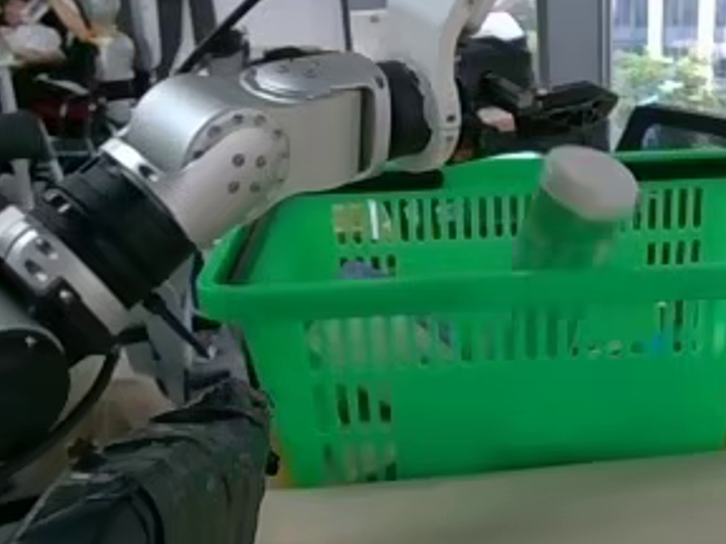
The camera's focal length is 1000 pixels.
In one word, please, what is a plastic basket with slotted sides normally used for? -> Carrying
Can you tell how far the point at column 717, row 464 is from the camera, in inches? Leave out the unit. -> 21.4
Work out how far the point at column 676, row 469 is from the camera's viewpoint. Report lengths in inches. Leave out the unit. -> 21.4
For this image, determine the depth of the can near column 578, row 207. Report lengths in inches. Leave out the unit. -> 23.0
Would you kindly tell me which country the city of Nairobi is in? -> It's in Kenya.
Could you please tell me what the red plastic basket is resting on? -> The plastic basket is actually green, and it appears to be resting on a pale surface.
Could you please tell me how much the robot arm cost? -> Sorry, the photo doesn't show what the robot arm cost.
